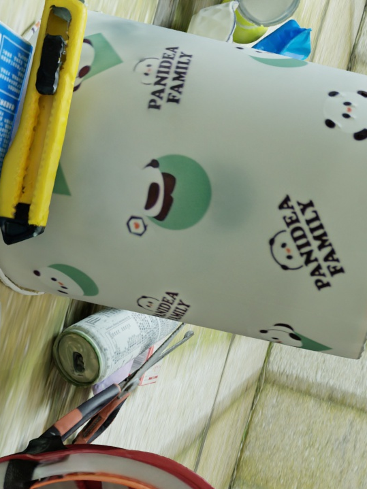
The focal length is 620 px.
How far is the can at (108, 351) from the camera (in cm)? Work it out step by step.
Opposite edges: (69, 382), (169, 319)
Real size ≈ 11.6 cm
Size in pixels = √((169 - 69)² + (382 - 319)²) = 118 px
Distance from the camera = focal length × real size / size in pixels = 620 × 11.6 / 118 = 60.9 cm
